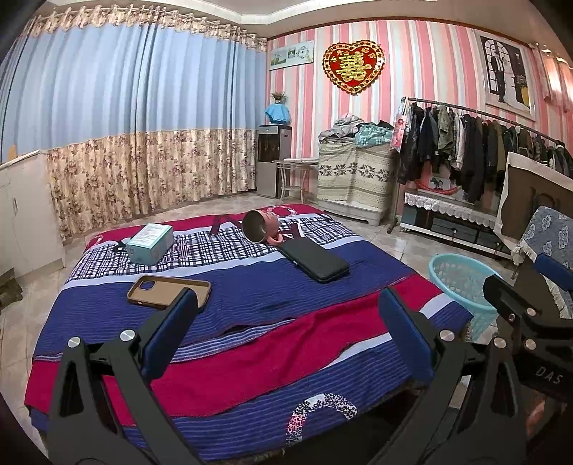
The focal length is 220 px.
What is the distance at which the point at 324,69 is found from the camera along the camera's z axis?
2.356 meters

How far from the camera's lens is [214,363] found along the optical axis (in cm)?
21.9

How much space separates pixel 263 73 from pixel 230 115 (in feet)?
3.272

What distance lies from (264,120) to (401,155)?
2123mm

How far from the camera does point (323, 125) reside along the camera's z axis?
264.7 cm

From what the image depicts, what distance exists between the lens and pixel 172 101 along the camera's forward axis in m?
1.979

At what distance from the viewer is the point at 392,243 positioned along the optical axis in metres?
1.763

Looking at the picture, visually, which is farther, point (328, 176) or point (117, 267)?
point (328, 176)

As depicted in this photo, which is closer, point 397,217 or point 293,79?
point 397,217

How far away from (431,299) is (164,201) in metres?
2.662

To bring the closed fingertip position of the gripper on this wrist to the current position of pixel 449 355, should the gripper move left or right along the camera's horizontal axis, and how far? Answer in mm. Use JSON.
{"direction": "right", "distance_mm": 55}

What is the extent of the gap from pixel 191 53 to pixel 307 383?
3.085m

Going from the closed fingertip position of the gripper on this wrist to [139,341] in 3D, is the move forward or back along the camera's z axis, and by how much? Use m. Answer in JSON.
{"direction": "back", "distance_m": 0.070}

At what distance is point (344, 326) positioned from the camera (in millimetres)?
286

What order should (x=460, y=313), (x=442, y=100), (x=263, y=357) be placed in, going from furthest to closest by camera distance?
(x=442, y=100) → (x=460, y=313) → (x=263, y=357)

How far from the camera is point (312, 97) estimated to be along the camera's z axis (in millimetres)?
2600

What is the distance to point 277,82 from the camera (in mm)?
2826

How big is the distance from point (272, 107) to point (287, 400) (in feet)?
10.443

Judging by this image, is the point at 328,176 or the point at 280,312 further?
the point at 328,176

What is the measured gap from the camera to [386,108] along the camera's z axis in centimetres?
209.6

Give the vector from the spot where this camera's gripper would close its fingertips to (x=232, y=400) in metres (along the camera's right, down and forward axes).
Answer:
(-0.056, 0.145, 0.043)

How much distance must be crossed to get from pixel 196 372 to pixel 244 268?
0.778 ft

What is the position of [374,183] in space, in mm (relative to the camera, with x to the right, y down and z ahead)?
(860, -431, 2017)

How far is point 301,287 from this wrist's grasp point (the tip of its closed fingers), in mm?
250

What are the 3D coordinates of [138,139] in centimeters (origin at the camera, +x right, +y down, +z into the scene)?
(-155.4, -93.4, 182.0)

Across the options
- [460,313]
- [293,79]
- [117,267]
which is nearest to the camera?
[460,313]

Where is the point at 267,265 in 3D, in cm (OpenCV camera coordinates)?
(-3.7, 7.6, 43.7)
